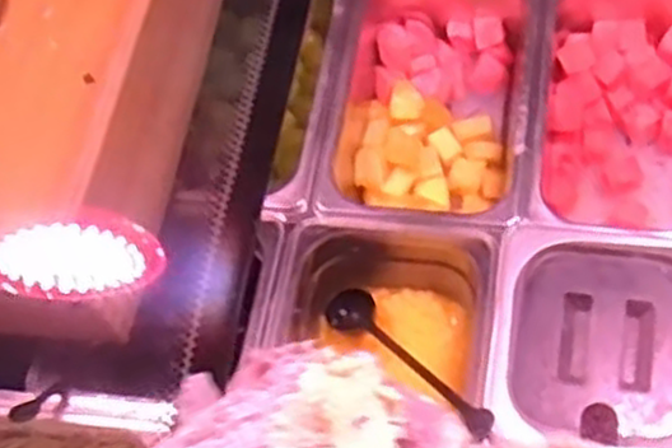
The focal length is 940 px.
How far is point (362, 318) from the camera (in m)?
0.682
